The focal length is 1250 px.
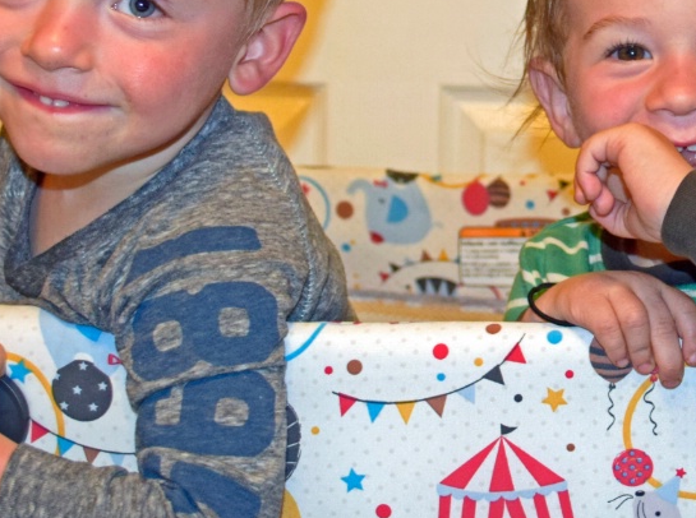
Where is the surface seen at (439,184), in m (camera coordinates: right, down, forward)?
(0.09, -0.07, 1.24)

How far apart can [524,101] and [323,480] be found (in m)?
0.95

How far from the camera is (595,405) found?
0.53 meters

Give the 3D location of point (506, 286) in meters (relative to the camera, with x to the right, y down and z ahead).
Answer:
(0.16, 0.03, 1.26)

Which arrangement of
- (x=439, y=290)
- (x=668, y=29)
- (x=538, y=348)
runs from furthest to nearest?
1. (x=439, y=290)
2. (x=668, y=29)
3. (x=538, y=348)

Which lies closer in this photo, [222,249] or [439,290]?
[222,249]

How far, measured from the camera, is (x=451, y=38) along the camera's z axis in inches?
56.3

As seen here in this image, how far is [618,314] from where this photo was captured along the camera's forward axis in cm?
60

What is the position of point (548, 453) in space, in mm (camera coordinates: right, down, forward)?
(86, 84, 542)

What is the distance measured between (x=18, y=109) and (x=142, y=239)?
0.36 feet

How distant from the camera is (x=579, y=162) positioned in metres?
0.68

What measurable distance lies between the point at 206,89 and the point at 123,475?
0.80ft

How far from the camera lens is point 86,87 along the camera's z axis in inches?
25.6

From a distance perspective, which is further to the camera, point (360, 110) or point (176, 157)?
point (360, 110)

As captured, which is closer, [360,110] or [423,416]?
[423,416]

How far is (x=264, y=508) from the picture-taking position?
1.78 ft

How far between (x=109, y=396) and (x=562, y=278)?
43cm

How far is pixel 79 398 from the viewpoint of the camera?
0.56 m

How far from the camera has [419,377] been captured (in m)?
0.54

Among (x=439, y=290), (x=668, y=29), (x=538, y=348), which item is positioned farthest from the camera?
(x=439, y=290)

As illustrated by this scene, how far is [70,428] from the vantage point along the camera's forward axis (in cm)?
56

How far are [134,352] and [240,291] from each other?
5 cm
